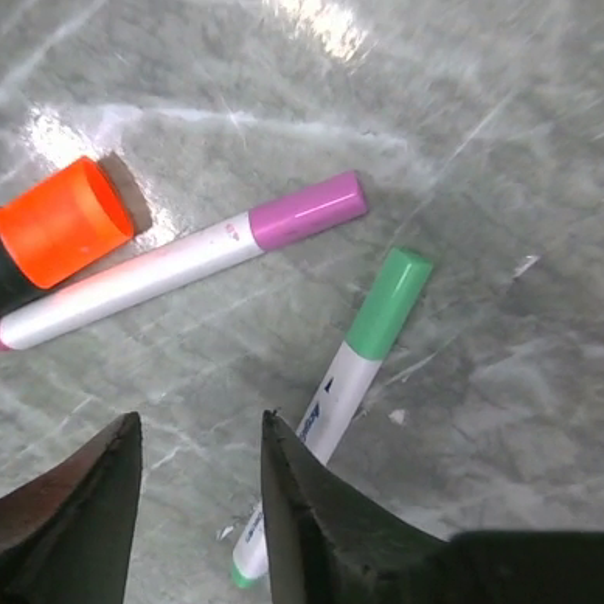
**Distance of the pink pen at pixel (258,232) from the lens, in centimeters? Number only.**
16.6

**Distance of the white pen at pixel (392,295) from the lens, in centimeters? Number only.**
16.4

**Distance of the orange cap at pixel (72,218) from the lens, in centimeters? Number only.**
16.8

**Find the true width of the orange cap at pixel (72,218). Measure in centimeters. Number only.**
3.5

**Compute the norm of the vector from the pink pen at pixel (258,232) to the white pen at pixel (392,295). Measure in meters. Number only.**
0.040

